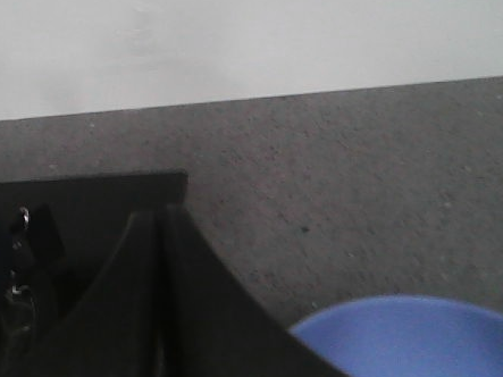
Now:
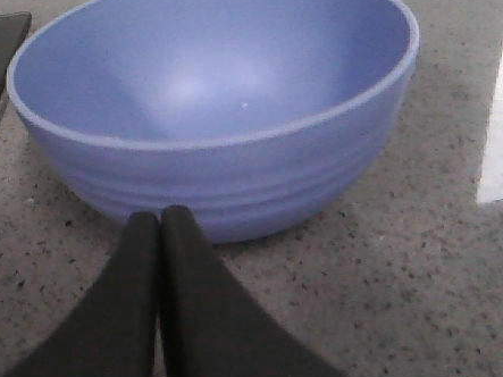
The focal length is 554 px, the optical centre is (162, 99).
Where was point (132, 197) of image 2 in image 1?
out of view
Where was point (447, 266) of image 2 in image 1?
out of view
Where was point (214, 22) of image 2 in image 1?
[428, 350]
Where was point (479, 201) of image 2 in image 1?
out of view
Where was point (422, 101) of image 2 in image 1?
out of view
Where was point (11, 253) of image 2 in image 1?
out of view
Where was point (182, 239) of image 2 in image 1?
on the gripper
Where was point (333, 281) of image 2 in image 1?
out of view
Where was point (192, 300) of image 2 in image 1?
on the gripper
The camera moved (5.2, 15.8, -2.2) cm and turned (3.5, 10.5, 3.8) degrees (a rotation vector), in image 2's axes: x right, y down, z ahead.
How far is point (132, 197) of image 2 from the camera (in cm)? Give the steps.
Same point in image 1: out of view, so can't triangulate
Estimated depth ≈ 17.0 cm
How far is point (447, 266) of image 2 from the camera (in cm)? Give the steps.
Same point in image 1: out of view, so can't triangulate
Estimated depth ≈ 19.2 cm
